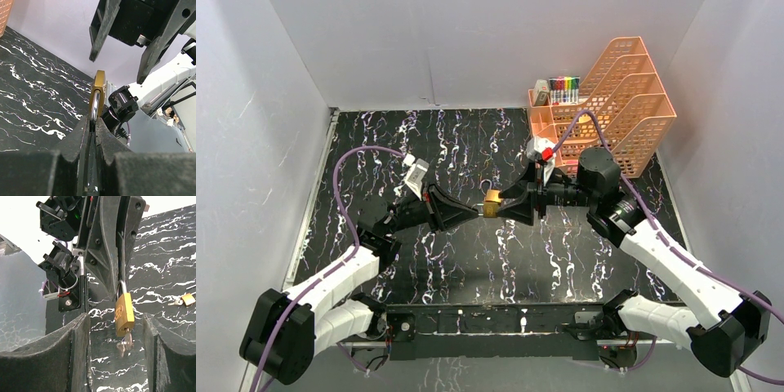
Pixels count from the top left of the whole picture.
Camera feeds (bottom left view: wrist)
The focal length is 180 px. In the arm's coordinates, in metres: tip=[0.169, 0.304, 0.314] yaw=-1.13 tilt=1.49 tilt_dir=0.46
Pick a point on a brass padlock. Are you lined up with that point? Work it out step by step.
Brass padlock: pixel (124, 314)
Where the gripper would land if lowered straight down: (120, 328)
Error right in the image ≈ 0.005 m
Error up in the image ≈ 0.009 m
Image right, in the arm's axes = (cos(yaw), sin(yaw)) = (cos(-1.13), sin(-1.13)) = (0.427, -0.904)
Image up, in the arm's axes = (-sin(yaw), cos(yaw)) = (0.904, 0.427)
Move = error right * image right + error up * image up = 0.005 * (0.427, -0.904) + 0.009 * (0.904, 0.427) = (0.010, -0.001) m
Goal = tip + move = (0.169, 0.304) + (0.010, -0.001) = (0.179, 0.303) m
Distance to move = sqrt(0.010^2 + (-0.001)^2) = 0.010 m
Lined up (within 0.02 m)? 0.010 < 0.02, so yes
